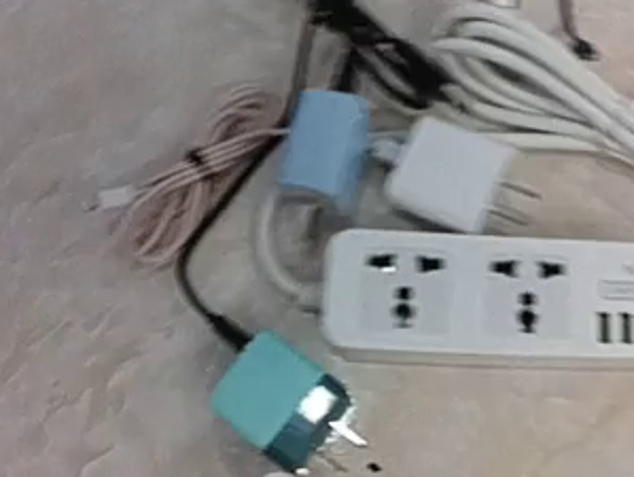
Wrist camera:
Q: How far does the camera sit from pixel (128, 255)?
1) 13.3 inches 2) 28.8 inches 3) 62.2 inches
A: 1) 13.3 inches
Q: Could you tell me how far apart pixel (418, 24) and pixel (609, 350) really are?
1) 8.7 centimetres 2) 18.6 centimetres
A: 2) 18.6 centimetres
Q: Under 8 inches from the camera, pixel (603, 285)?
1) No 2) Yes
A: 1) No
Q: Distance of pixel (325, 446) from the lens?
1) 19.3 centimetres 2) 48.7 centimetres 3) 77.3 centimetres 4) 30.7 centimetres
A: 4) 30.7 centimetres
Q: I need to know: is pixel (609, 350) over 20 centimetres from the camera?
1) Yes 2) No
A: 1) Yes
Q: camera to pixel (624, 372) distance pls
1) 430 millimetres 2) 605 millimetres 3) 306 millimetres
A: 3) 306 millimetres
